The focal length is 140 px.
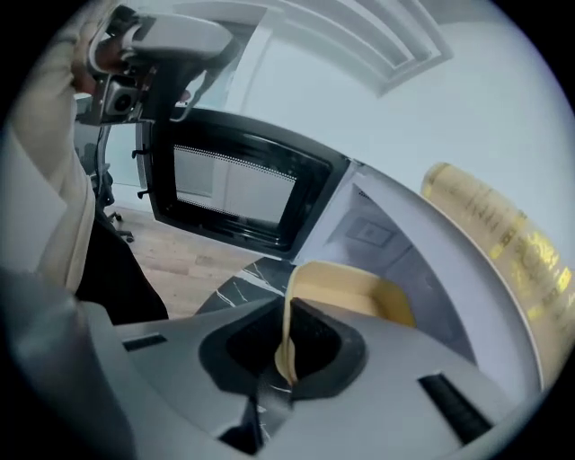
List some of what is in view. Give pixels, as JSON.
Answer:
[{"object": "container", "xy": [351, 293]}]

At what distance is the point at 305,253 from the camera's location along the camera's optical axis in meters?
0.280

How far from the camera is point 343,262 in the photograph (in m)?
0.295

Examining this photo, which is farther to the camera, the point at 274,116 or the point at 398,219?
the point at 274,116

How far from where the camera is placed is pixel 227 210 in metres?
0.245

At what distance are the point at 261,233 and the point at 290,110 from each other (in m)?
0.213

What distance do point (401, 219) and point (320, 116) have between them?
0.163 m

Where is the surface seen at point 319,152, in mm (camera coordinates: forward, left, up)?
(164, -42, 102)

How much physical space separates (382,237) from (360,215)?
118mm

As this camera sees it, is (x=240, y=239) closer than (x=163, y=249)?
Yes

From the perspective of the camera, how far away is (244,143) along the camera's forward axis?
0.538ft

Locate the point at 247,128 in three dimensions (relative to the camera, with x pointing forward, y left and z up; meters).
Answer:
(0.147, 0.053, 0.130)

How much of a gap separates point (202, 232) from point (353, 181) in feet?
0.951

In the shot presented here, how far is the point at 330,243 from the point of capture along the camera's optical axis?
0.258 m

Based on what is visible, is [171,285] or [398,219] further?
[171,285]

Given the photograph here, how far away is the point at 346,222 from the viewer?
23.0 cm

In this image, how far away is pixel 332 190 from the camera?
0.198 metres

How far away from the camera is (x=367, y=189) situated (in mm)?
144
